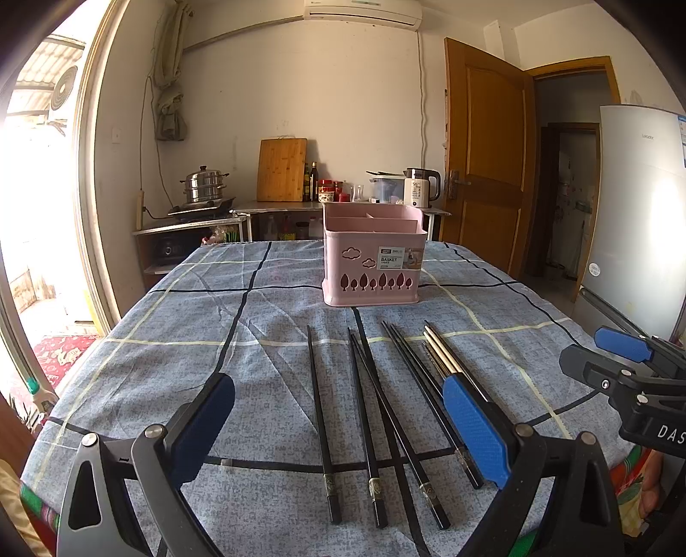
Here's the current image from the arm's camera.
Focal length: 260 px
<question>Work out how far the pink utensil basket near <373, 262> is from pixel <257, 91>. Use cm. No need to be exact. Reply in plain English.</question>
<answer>distance from the pink utensil basket near <373, 262> to pixel <257, 91> is roughly 176 centimeters</answer>
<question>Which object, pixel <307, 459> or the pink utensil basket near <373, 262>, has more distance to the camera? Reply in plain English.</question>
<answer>Given pixel <307, 459> and the pink utensil basket near <373, 262>, the farther one from the lens is the pink utensil basket near <373, 262>.</answer>
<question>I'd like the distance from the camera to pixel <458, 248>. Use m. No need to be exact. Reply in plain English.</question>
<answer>Seen from the camera, pixel <458, 248> lies at a depth of 0.70 meters.</answer>
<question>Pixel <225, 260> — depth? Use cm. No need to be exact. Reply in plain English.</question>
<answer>The z-distance from the camera to pixel <225, 260> is 57 centimeters.</answer>
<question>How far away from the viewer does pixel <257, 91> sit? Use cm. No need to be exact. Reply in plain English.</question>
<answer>From the viewpoint of this photo, pixel <257, 91> is 130 centimeters away.</answer>
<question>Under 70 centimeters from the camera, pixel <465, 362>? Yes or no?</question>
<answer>yes</answer>
